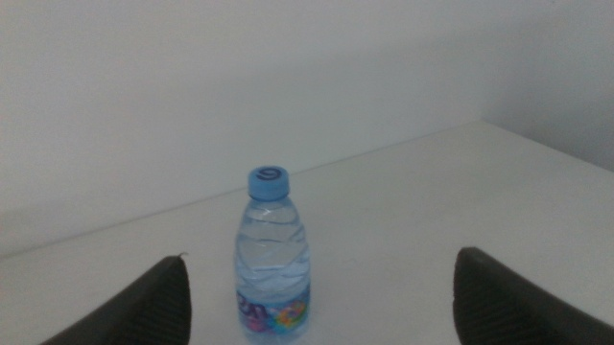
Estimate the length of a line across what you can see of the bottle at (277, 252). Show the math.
True span ≈ 6.1 cm
Edge pixels: (235, 252), (309, 252)
Apparent span = 309 − 235 = 74 px
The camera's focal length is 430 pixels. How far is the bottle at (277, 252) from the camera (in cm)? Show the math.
Depth = focal length × true span ÷ apparent span = 430 × 6.1 ÷ 74 = 35.4 cm
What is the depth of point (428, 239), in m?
0.520
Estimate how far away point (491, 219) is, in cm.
54.7
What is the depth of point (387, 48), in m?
0.667
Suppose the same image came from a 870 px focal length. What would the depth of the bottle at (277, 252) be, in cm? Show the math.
Depth = focal length × true span ÷ apparent span = 870 × 6.1 ÷ 74 = 71.7 cm
